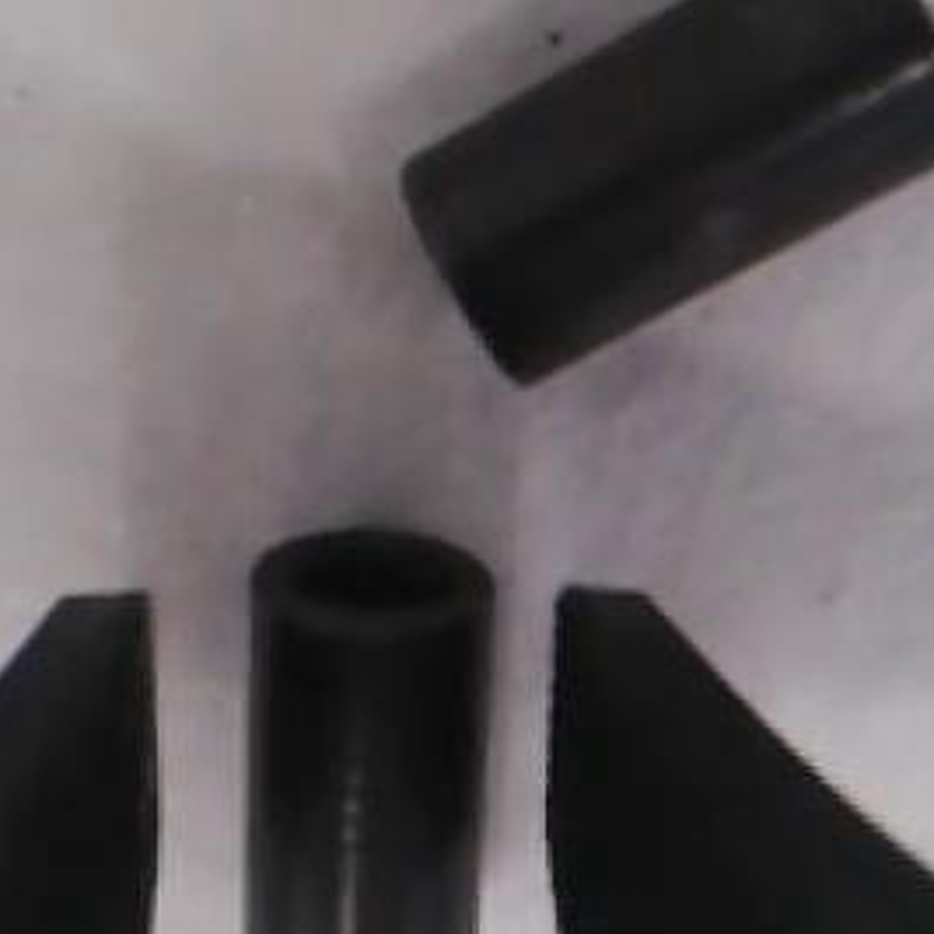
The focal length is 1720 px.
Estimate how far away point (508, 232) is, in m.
0.113
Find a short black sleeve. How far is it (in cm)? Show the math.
Location: (372, 830)
Edges: (250, 793), (484, 797)
Apparent span = sqrt((484 - 250)**2 + (797 - 793)**2) = 234 px
Physical span ~ 1.7 cm
Distance = focal length * physical span / apparent span = 1720 * 1.7 / 234 = 12.5 cm
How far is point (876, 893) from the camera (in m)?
0.079
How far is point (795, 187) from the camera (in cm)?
10.9
